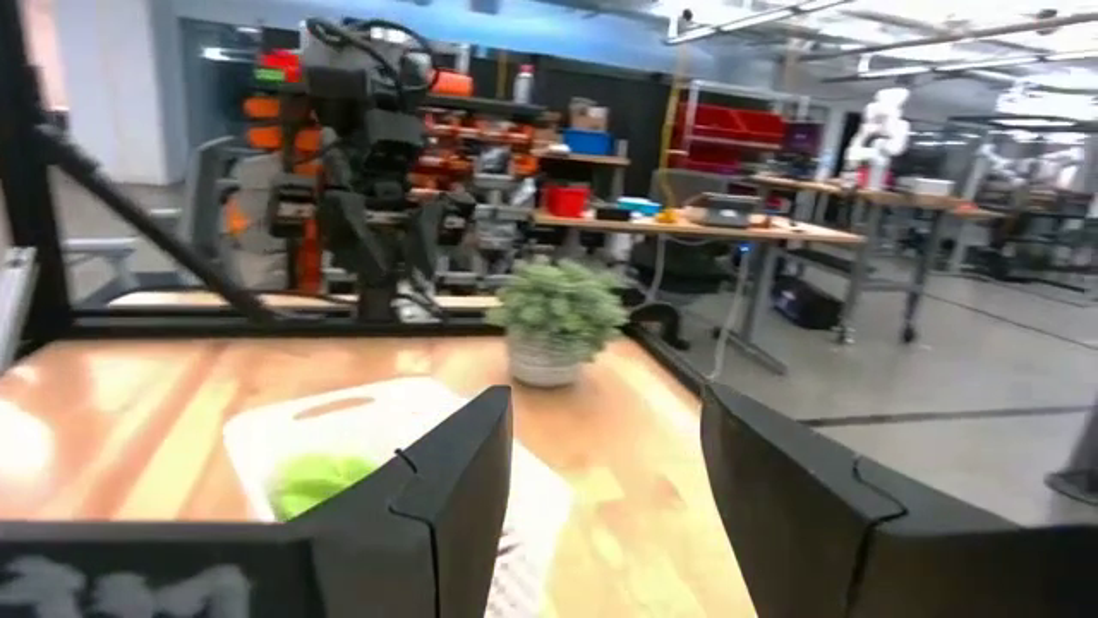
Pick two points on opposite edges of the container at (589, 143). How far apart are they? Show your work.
True size ~ 45.3 cm
Opposite edges: (562, 140), (612, 144)
Size in the image = sqrt((612 - 562)**2 + (144 - 140)**2) = 50 px
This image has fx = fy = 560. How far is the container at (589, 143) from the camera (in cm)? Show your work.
Distance from the camera = focal length * true size / size in the image = 560 * 45.3 / 50 = 507.4 cm
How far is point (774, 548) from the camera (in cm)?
7.7
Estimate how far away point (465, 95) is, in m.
2.23
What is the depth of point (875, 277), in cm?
395.8
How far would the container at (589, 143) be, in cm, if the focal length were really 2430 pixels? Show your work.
Distance from the camera = focal length * true size / size in the image = 2430 * 45.3 / 50 = 2201.6 cm
